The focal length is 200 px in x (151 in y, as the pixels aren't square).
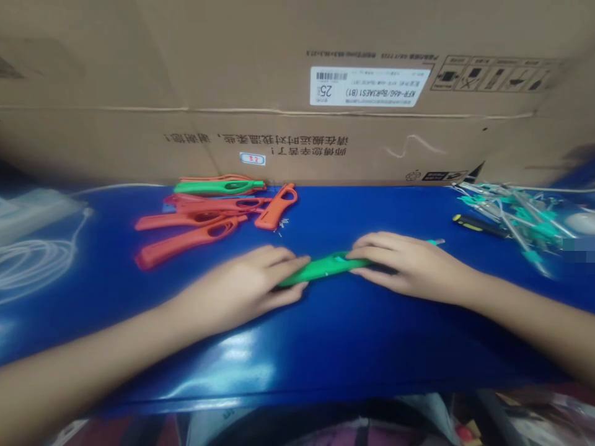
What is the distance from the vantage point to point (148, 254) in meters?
0.285

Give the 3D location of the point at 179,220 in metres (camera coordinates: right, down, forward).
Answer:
(-0.182, -0.006, 0.329)

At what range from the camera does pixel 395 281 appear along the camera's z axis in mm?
217

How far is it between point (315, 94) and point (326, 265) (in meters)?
0.292

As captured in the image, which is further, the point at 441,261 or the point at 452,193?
the point at 452,193

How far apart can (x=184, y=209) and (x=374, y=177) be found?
350mm

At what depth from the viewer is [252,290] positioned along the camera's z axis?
0.183 metres

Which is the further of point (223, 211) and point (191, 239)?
point (223, 211)

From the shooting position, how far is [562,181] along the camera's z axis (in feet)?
1.358

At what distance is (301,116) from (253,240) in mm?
250

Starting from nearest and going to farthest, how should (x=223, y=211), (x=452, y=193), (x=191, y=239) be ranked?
(x=191, y=239), (x=223, y=211), (x=452, y=193)

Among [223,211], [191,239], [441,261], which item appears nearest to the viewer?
[441,261]

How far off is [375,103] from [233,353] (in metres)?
0.435

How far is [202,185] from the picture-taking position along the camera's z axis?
366 mm

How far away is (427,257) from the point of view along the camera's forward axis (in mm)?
195

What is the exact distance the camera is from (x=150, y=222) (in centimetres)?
32.8

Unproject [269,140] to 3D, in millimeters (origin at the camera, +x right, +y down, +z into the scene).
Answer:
(-43, -175, 325)

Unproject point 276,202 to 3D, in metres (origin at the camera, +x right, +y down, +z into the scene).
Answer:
(-0.035, -0.048, 0.358)

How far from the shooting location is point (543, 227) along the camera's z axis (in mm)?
293

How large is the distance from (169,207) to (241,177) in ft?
0.460

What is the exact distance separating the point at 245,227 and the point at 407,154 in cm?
32.8

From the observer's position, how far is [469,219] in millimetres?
315

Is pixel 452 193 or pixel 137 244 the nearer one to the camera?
pixel 137 244
